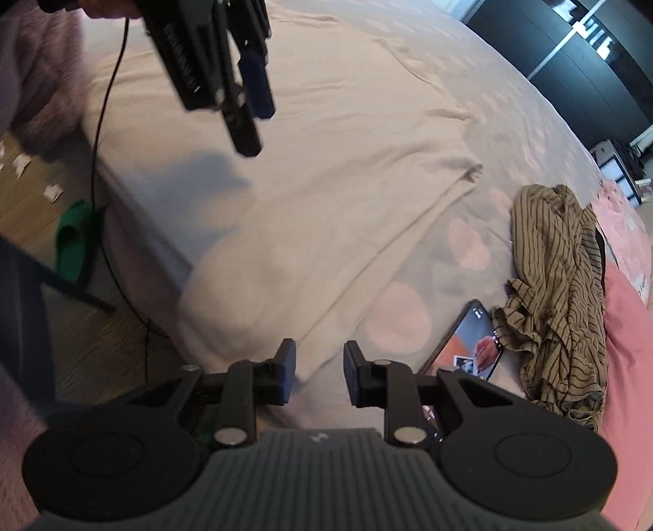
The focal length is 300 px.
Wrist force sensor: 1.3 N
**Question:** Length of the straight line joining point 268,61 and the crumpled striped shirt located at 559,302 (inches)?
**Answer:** roughly 20.9 inches

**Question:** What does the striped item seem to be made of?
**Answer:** Fabric

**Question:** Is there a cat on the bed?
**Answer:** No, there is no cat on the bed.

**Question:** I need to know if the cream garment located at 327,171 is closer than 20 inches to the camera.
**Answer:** yes

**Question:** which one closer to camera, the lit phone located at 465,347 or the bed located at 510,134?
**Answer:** the lit phone

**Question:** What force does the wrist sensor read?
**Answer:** 1.3 N

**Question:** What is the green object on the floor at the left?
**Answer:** A green slipper or shoe

